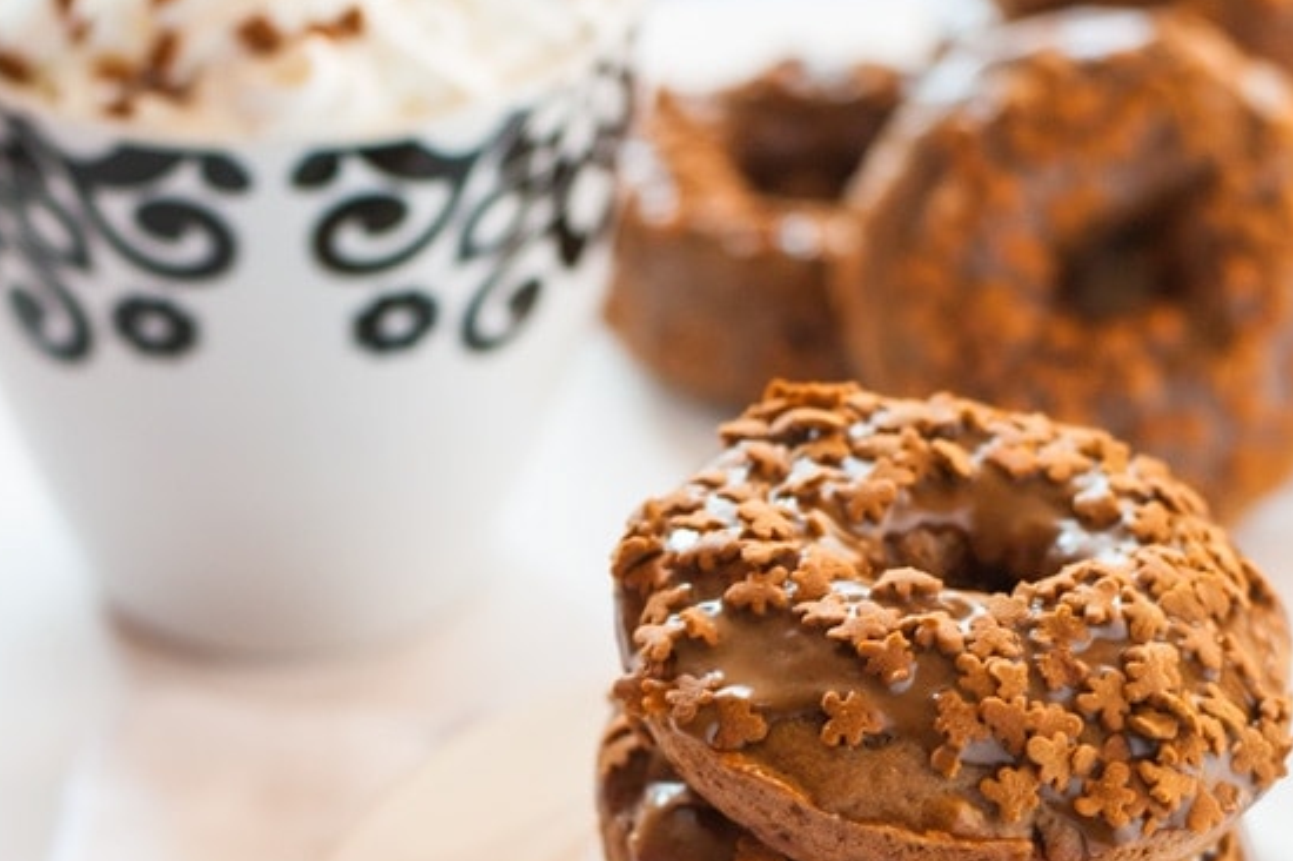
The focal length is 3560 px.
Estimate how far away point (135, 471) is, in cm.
54.4
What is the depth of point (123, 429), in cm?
53.8
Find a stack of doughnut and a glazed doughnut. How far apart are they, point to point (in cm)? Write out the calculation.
Stack of doughnut: at (927, 841), depth ≈ 39.7 cm
Glazed doughnut: at (953, 648), depth ≈ 40.4 cm
Difference across the image ≈ 2.2 cm
Depth difference = 40.4 - 39.7 = 0.7 cm
Distance = √(difference across the image² + depth difference²) = √(2.2² + 0.7²) = 2.3 cm
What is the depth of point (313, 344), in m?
0.525
